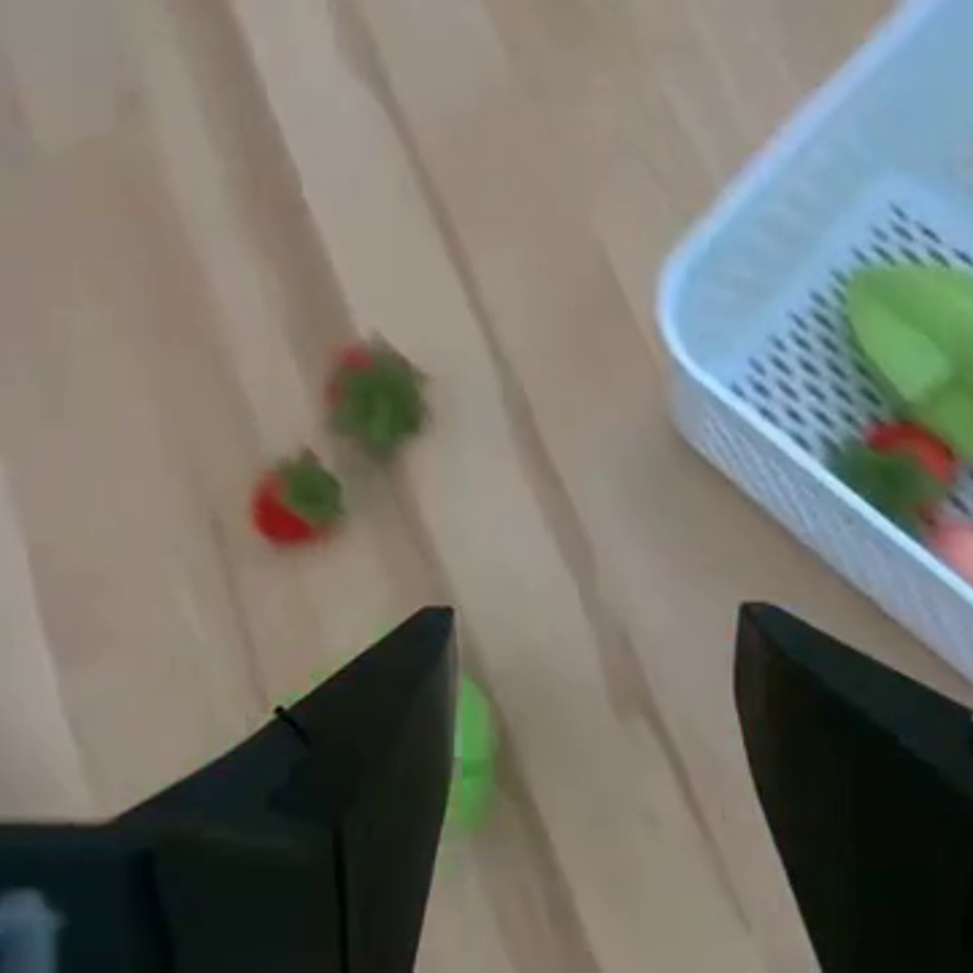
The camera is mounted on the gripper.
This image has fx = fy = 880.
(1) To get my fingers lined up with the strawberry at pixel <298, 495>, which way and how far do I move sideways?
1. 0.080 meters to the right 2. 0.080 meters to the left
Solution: 2
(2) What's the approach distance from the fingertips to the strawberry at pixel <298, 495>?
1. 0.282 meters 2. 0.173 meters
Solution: 2
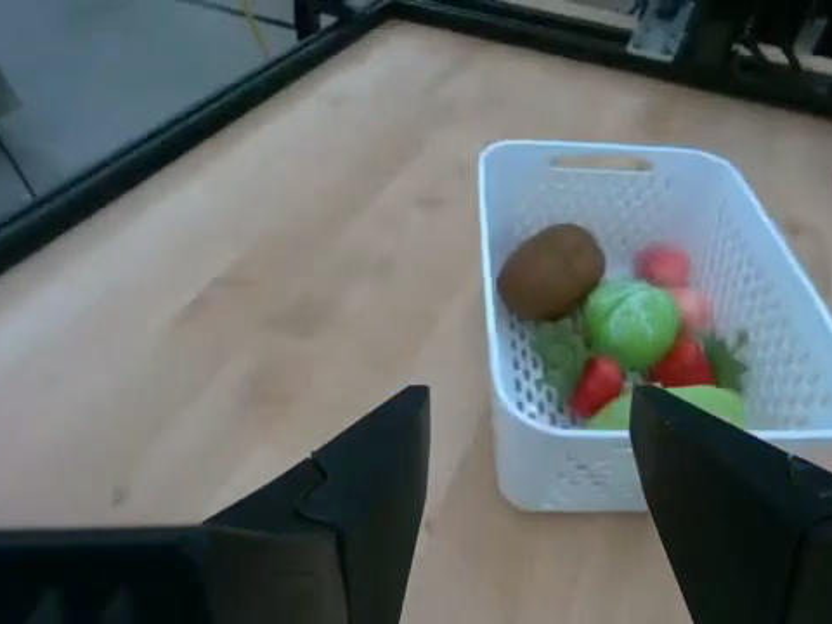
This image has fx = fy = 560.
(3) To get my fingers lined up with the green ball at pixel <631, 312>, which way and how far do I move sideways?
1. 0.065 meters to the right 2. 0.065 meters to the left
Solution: 1
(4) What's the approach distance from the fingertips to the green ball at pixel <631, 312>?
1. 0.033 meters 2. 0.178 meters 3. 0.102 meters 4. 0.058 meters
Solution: 2
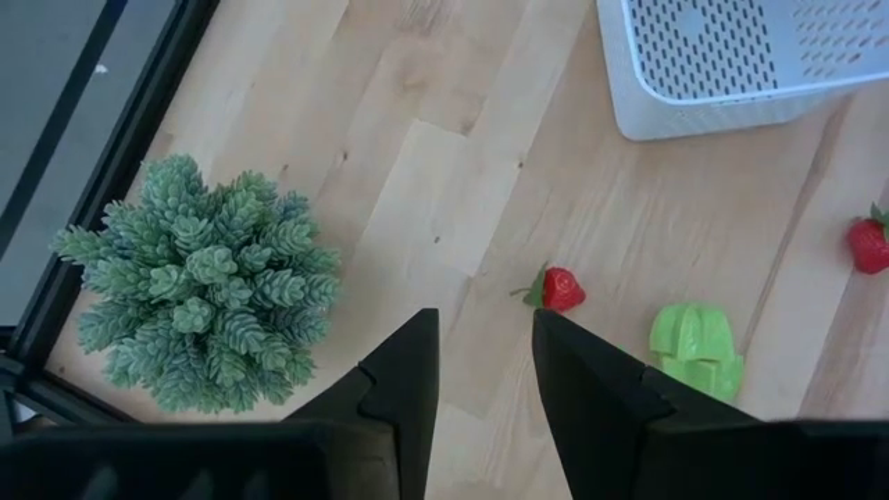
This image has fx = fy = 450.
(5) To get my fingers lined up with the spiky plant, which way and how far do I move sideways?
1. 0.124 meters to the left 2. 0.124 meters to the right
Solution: 1
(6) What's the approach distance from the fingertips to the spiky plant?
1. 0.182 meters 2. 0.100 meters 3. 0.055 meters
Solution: 2
